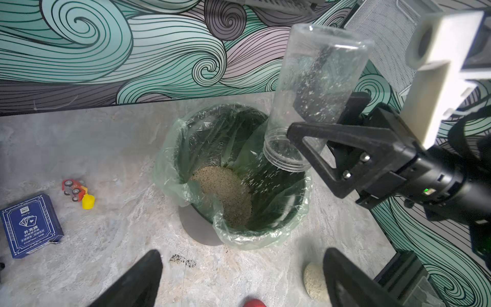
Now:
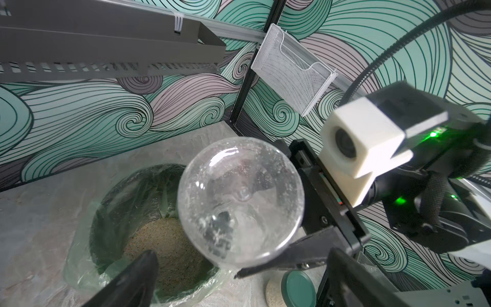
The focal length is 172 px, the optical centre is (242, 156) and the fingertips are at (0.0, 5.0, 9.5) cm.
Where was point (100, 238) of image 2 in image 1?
[180, 155]
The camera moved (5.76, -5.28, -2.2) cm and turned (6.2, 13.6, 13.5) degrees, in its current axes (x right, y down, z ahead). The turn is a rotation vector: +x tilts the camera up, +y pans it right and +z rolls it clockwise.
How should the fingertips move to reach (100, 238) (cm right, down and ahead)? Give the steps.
Same point in image 1: (180, 155)
Lens distortion: small, but non-square pixels can throw off triangulation
Estimated depth ≈ 22.5 cm
Right of the camera ≈ -18.6 cm
Down from the camera ≈ 10.0 cm
From the fingertips = (right, down, depth) - fingertips = (-18.6, 10.0, 22.5) - (0.0, 5.0, 9.5) = (-18.6, 5.0, 13.0) cm
Would closing now pinch that exact spot? no
